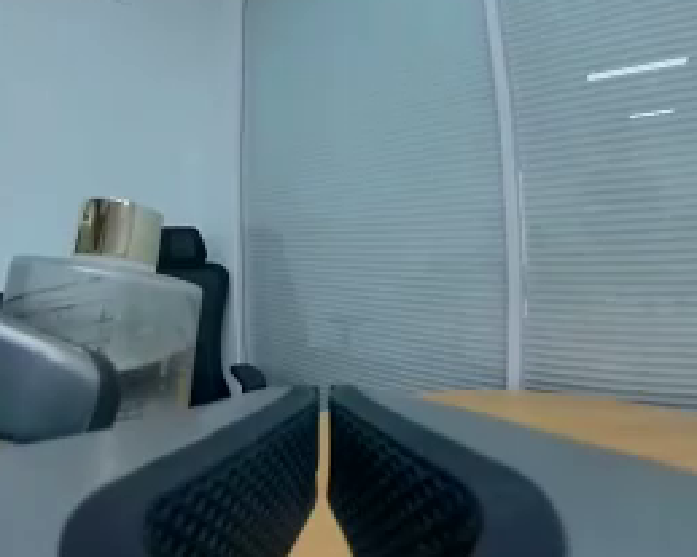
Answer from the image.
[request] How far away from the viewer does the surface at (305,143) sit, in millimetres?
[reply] Approximately 1386 mm
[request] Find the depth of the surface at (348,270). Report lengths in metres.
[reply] Approximately 1.325 m
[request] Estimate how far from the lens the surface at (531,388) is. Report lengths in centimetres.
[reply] Approximately 99.8 cm
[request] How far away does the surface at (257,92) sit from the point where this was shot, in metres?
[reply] Approximately 1.524 m
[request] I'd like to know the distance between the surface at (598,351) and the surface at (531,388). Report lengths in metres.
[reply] Approximately 0.191 m
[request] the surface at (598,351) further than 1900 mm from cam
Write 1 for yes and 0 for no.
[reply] 0
